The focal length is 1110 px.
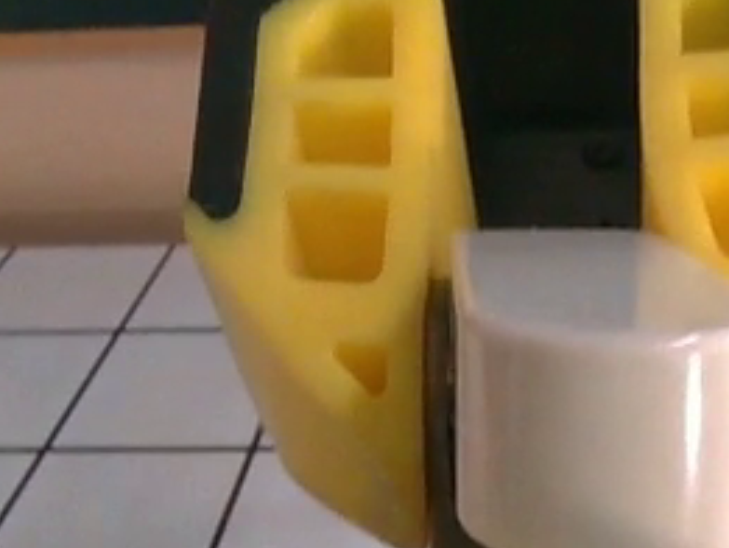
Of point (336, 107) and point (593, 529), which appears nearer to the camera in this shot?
point (593, 529)

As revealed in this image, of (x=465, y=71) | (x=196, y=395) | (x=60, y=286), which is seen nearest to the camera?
(x=465, y=71)

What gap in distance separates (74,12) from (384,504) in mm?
659

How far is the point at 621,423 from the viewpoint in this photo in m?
0.07

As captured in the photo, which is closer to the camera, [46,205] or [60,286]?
[60,286]

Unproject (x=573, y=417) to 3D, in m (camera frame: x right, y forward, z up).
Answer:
(0.013, 0.066, -0.009)

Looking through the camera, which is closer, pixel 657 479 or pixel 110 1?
pixel 657 479

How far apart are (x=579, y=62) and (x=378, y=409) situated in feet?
0.26

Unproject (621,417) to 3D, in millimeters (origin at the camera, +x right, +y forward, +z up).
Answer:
(15, 65, -9)

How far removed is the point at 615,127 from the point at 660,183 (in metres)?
0.06

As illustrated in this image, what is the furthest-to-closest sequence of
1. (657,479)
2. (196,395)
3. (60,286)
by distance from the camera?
(60,286) > (196,395) > (657,479)

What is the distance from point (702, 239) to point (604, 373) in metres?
0.05

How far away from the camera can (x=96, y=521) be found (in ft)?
1.62

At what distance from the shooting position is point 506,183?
174mm

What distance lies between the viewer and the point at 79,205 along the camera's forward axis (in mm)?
783

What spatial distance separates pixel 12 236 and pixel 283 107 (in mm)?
715

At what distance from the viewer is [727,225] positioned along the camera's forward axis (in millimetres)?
113

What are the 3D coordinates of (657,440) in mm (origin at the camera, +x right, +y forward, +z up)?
(18, 65, -10)

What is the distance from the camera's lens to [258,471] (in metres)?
0.51

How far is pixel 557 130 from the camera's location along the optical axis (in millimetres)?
170

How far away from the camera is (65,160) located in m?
0.77

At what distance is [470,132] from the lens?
0.564 ft

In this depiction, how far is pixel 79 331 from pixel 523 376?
589 mm
